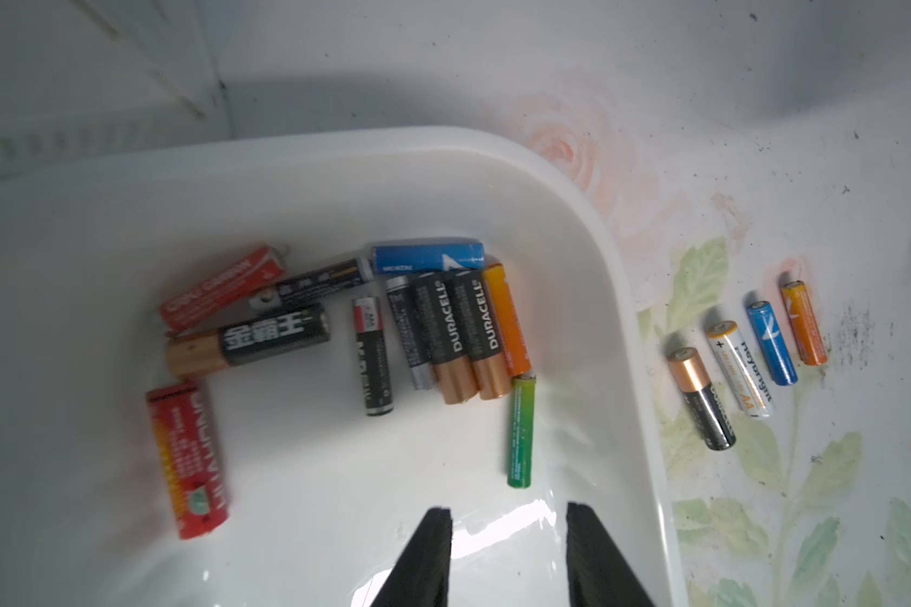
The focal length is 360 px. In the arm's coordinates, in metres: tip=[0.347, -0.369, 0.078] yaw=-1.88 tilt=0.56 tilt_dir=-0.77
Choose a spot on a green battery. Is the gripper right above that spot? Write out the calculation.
Green battery: pixel (521, 439)
Going straight down, the gripper lands at: (471, 435)
Error right in the picture ≈ 0.020 m
Error up in the picture ≈ 0.000 m
Picture right, in the arm's axes = (cos(yaw), sin(yaw)) = (cos(-1.88), sin(-1.88)) = (-0.304, -0.953)
Picture up, in the arm's axes = (-sin(yaw), cos(yaw)) = (0.953, -0.304)
Move = error right × picture right + error up × picture up = 0.020 × (-0.304, -0.953) + 0.000 × (0.953, -0.304) = (-0.006, -0.019) m
Target = tip + move = (0.347, -0.369) + (-0.006, -0.019) = (0.341, -0.388) m
Length of the move = √((-0.006)² + (-0.019)²) = 0.01992 m
Lined up (within 0.02 m)? 0.01992 < 0.02, so yes
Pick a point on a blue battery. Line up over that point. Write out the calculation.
Blue battery: pixel (759, 310)
Going straight down, the gripper lands at: (471, 435)
Error right in the picture ≈ 0.145 m
Error up in the picture ≈ 0.049 m
Picture right, in the arm's axes = (cos(yaw), sin(yaw)) = (cos(-1.88), sin(-1.88)) = (-0.304, -0.953)
Picture up, in the arm's axes = (-sin(yaw), cos(yaw)) = (0.953, -0.304)
Move = error right × picture right + error up × picture up = 0.145 × (-0.304, -0.953) + 0.049 × (0.953, -0.304) = (0.003, -0.153) m
Target = tip + move = (0.347, -0.369) + (0.003, -0.153) = (0.350, -0.522) m
Length of the move = √(0.003² + (-0.153)²) = 0.153 m
Lined up to begin with (within 0.02 m)? 0.153 ≥ 0.02, so no
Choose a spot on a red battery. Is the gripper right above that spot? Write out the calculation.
Red battery: pixel (178, 407)
Going straight down, the gripper lands at: (471, 435)
Error right in the picture ≈ -0.097 m
Error up in the picture ≈ 0.019 m
Picture right, in the arm's axes = (cos(yaw), sin(yaw)) = (cos(-1.88), sin(-1.88)) = (-0.304, -0.953)
Picture up, in the arm's axes = (-sin(yaw), cos(yaw)) = (0.953, -0.304)
Move = error right × picture right + error up × picture up = -0.097 × (-0.304, -0.953) + 0.019 × (0.953, -0.304) = (0.048, 0.087) m
Target = tip + move = (0.347, -0.369) + (0.048, 0.087) = (0.395, -0.282) m
Length of the move = √(0.048² + 0.087²) = 0.099 m
Lined up (within 0.02 m)? 0.099 ≥ 0.02, so no
